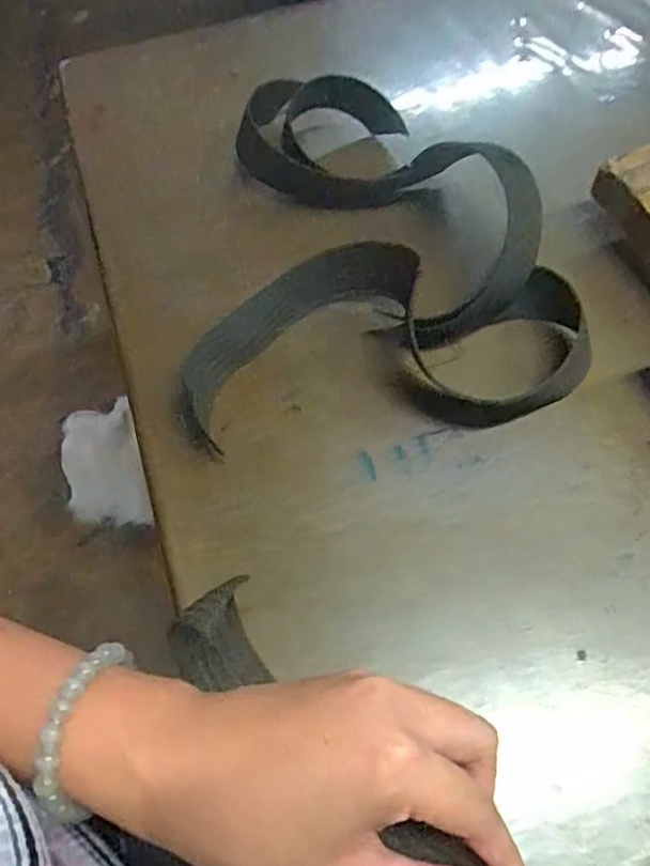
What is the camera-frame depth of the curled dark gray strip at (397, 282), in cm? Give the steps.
Opposite edges: (183, 363), (590, 363)
Physical size across the view: about 23.8 cm
Apparent size = 590 - 183 = 407 px
Focal length: about 660 px
Depth = focal length * physical size / apparent size = 660 * 23.8 / 407 = 38.6 cm
